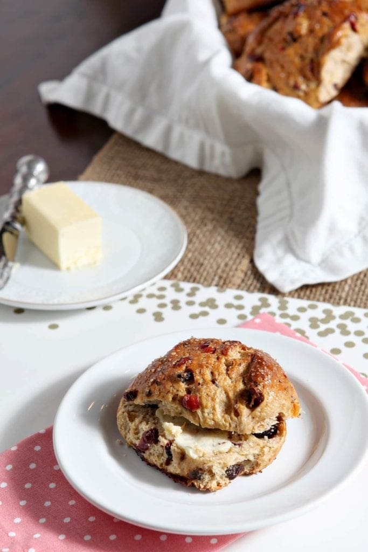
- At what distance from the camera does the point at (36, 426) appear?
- 50.8 cm
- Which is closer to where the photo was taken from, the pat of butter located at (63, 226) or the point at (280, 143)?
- the pat of butter located at (63, 226)
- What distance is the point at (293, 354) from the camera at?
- 51.2 cm
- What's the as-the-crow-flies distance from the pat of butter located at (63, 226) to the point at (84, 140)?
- 25.9 cm
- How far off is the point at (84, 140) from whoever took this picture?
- 85.6 cm
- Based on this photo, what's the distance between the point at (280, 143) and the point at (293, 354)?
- 25.9 cm
